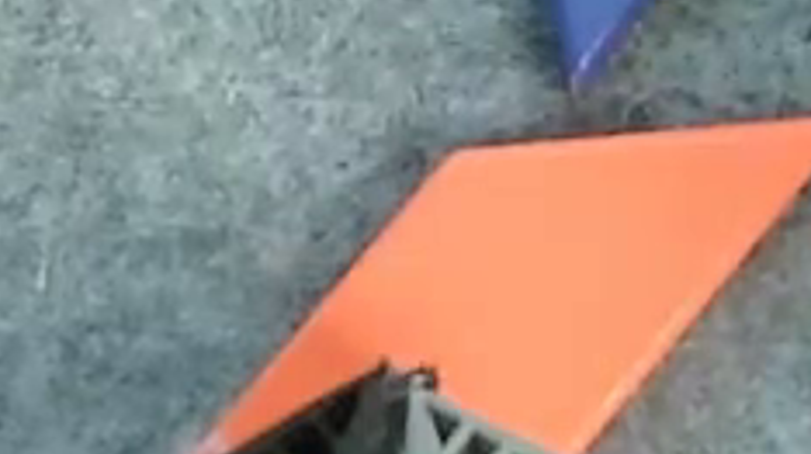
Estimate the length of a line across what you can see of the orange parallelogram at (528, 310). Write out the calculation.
Actual size ≈ 2.5 cm
Endpoints: (402, 203), (629, 396)
Apparent size = √((629 − 402)² + (396 − 203)²) = 298 px
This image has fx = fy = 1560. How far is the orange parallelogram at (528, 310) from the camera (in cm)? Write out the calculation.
Distance from the camera = focal length × actual size ÷ apparent size = 1560 × 2.5 ÷ 298 = 13.1 cm
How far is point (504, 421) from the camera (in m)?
0.130
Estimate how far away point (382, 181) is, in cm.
14.4
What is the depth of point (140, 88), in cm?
14.7
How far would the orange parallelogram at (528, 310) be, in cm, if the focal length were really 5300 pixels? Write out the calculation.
Distance from the camera = focal length × actual size ÷ apparent size = 5300 × 2.5 ÷ 298 = 44.5 cm
